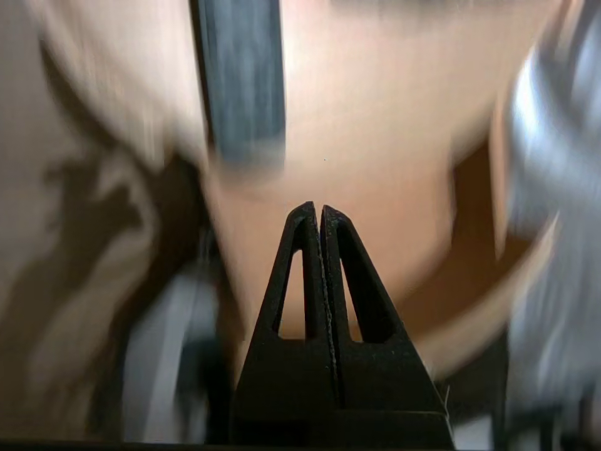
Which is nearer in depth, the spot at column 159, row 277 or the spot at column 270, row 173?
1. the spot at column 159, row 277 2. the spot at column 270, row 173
2
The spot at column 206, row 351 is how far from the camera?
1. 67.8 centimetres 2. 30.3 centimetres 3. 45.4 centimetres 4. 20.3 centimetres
1
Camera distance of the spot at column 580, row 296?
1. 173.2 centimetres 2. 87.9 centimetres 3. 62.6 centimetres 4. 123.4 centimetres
3
